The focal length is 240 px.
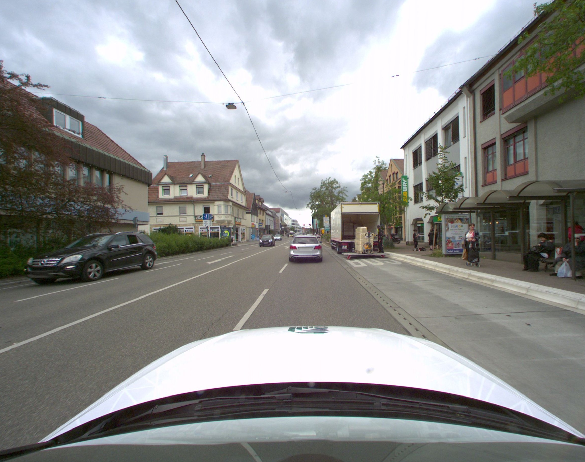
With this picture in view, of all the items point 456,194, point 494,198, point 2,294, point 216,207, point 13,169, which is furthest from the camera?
point 216,207

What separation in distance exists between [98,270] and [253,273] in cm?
556

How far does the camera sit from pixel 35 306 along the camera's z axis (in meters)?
5.61

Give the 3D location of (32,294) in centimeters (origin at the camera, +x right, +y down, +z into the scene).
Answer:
(-697, 170, 694)

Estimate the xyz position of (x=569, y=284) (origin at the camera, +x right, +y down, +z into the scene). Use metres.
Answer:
(6.69, 1.26, 5.53)

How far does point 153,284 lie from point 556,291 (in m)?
9.99

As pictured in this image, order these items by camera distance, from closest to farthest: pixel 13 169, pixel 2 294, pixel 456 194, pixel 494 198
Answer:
pixel 2 294 → pixel 494 198 → pixel 13 169 → pixel 456 194

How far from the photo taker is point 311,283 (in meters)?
7.39

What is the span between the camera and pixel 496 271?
713 centimetres

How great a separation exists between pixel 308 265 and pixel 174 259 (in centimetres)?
1044

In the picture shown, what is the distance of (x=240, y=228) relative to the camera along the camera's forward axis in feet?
157

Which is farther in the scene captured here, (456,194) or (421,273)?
(456,194)

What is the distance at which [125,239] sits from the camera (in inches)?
496

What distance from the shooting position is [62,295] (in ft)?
21.3

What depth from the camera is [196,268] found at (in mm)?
11120

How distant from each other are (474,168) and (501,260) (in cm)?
716

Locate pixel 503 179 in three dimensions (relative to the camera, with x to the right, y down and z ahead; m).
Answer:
(11.27, -2.71, 12.48)

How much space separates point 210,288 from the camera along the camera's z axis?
22.8 feet

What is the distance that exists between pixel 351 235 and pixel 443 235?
770 cm

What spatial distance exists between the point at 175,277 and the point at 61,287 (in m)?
3.15

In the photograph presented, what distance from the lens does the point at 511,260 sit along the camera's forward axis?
1003 centimetres

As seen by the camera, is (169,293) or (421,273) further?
(421,273)

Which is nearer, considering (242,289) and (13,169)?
(242,289)
